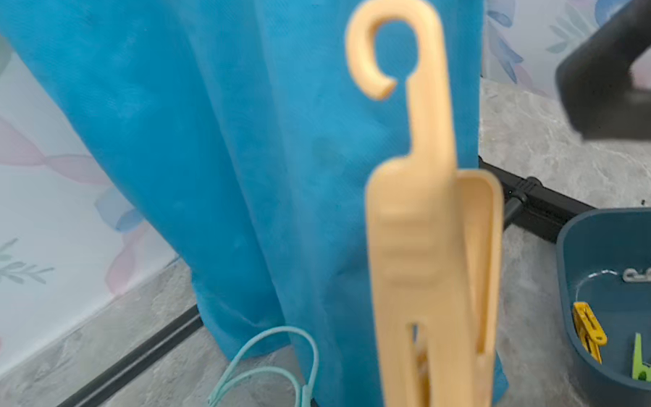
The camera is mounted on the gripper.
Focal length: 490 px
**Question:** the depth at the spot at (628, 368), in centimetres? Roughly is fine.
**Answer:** 34 centimeters from the camera.

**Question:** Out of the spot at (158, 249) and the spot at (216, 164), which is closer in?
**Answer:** The spot at (216, 164) is closer.

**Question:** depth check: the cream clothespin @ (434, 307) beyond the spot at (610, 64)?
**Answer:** no

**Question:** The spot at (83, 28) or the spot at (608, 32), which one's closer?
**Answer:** It looks like the spot at (608, 32) is nearer.

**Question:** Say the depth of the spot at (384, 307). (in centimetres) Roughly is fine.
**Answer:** 7 centimeters or so.

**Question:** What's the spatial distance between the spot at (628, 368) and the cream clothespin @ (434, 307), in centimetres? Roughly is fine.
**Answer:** Straight line: 37 centimeters.

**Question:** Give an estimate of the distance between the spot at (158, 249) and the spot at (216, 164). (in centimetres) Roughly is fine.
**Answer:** Approximately 25 centimeters.

